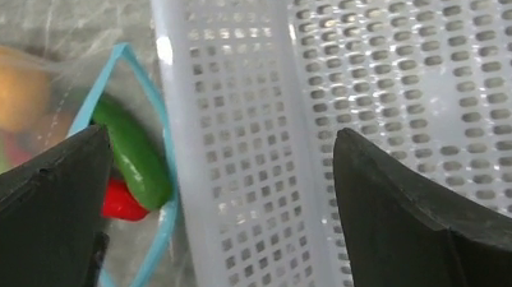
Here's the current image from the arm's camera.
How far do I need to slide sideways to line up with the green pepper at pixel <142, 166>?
Left by 7.0 centimetres.
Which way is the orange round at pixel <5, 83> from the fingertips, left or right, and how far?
Left by 19.6 centimetres.
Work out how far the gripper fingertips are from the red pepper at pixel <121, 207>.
28.8 centimetres.
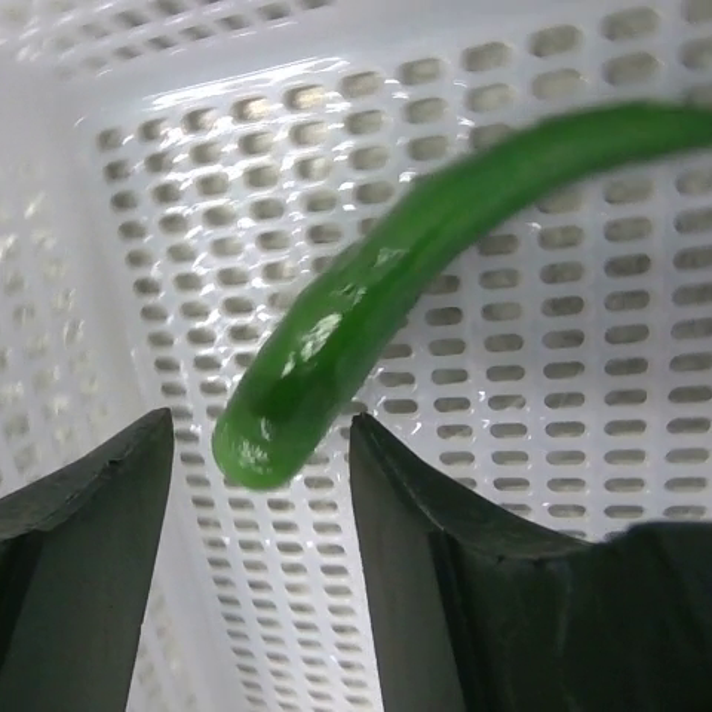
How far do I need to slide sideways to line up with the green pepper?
Right by 1.5 centimetres.
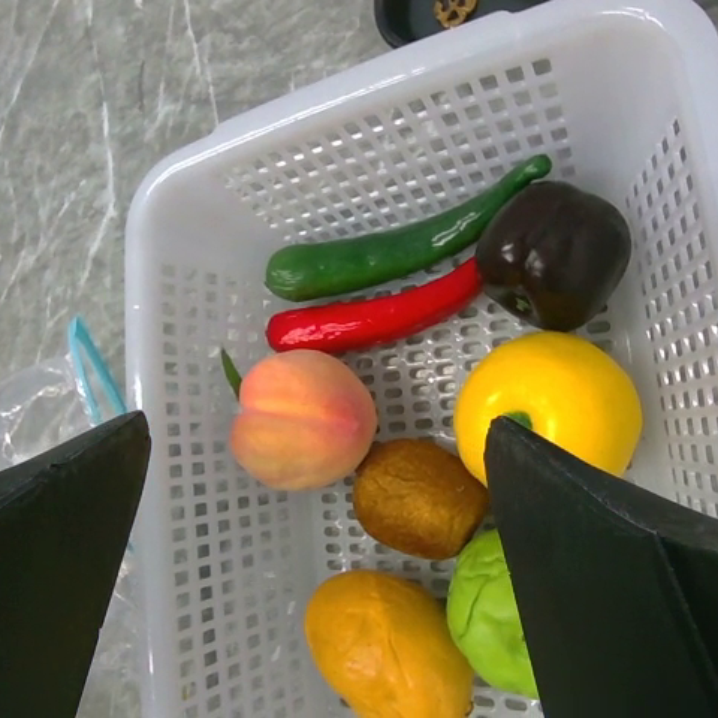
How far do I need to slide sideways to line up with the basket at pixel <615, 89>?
Right by 11.1 centimetres.
